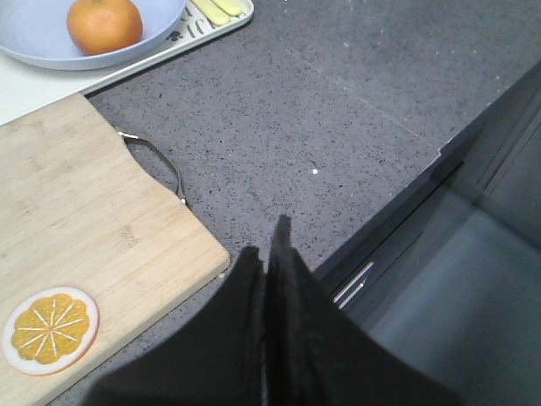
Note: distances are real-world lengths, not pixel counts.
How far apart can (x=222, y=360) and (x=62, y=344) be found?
253mm

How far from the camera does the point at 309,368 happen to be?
6.9cm

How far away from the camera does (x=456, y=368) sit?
110.6 cm

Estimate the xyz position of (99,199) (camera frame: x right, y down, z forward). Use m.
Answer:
(-0.138, -0.003, 0.347)

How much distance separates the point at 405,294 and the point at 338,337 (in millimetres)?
1218

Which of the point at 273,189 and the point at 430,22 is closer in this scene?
the point at 273,189

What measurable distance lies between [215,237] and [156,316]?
69 mm

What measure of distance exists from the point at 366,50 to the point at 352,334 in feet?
1.56

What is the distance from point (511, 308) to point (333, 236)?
108.4 cm

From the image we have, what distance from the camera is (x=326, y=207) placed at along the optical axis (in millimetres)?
367

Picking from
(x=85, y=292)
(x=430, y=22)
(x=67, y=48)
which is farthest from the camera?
(x=430, y=22)

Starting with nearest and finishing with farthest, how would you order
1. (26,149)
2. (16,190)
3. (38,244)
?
(38,244) → (16,190) → (26,149)

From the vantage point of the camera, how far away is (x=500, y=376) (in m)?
1.10

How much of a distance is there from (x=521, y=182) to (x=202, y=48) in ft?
3.35

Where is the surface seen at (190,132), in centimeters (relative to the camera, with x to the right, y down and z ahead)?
(-7.8, -6.9, 41.4)

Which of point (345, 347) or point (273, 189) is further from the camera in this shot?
point (273, 189)

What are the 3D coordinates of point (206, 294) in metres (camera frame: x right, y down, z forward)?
(-0.047, 0.067, 0.319)

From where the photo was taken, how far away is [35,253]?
1.043ft

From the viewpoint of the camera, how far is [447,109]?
17.40 inches

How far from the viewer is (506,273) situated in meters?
1.26

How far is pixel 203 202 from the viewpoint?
1.205ft

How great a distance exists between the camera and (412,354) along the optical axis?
1.12 meters

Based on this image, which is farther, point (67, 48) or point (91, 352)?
point (67, 48)
